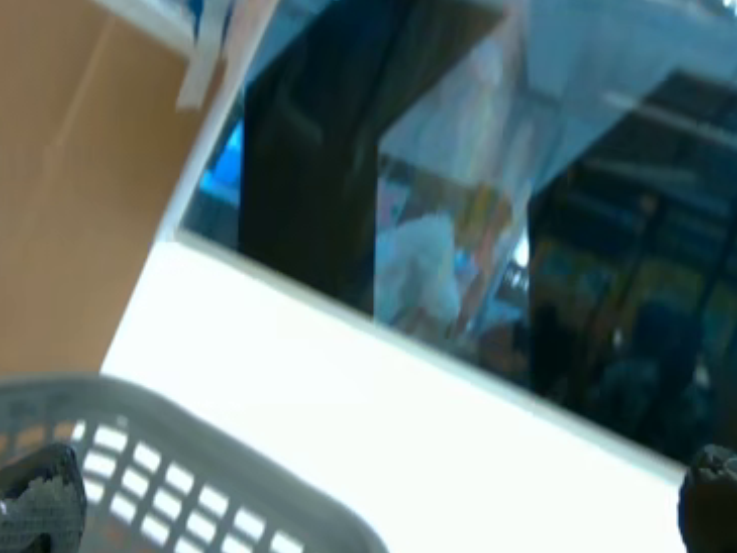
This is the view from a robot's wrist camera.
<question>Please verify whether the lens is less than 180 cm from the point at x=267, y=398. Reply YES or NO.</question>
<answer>YES</answer>
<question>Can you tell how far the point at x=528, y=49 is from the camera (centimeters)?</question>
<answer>79.0 cm</answer>
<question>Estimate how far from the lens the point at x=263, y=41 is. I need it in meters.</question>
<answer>0.878 m</answer>
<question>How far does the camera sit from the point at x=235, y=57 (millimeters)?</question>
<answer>837 mm</answer>
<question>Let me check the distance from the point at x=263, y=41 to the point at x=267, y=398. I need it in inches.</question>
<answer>18.6 in</answer>
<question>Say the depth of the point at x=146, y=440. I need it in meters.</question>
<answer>0.542 m</answer>
